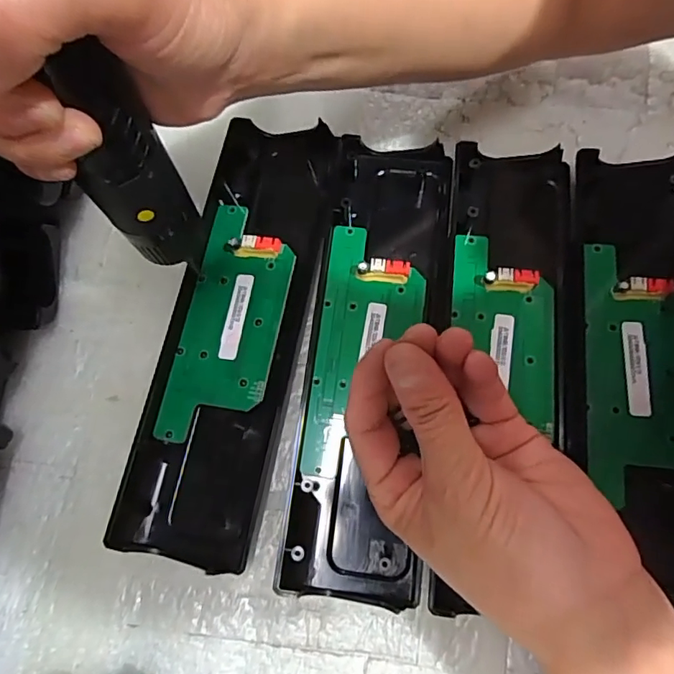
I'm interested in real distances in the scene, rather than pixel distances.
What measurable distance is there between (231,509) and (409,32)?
23.4 cm

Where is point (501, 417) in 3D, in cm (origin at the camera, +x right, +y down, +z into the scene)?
(6.5, 3.2, 20.0)

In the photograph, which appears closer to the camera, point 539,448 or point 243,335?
point 539,448

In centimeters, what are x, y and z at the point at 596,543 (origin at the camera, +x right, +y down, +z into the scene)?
(8.6, 6.9, 16.8)

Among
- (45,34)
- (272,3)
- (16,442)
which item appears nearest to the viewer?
(45,34)

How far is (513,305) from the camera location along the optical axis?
0.275m

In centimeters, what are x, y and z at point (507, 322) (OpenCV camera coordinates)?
(9.1, -0.7, 27.2)

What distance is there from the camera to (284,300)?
278 millimetres

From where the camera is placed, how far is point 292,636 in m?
0.242

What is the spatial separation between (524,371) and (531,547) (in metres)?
0.123

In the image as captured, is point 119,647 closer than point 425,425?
No

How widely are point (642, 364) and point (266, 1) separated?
0.778 ft

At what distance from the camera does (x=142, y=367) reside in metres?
0.284

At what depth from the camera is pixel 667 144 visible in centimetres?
30.8

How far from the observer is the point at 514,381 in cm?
26.3

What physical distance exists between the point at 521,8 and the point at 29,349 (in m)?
0.311

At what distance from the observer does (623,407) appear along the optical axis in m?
0.255

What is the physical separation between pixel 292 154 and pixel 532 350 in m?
0.182

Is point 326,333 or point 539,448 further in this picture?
point 326,333

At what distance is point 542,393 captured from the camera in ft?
0.854

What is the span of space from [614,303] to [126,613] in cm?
29.7

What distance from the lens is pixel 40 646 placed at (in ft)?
0.811

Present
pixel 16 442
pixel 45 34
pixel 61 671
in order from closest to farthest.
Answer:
pixel 45 34, pixel 61 671, pixel 16 442
